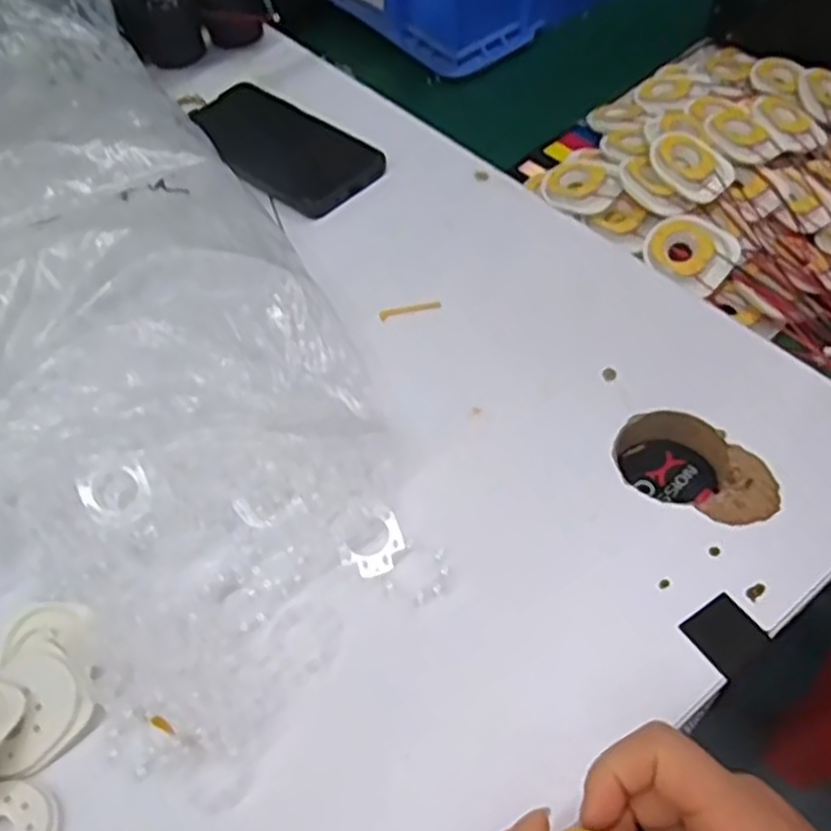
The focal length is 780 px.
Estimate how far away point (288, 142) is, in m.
0.570
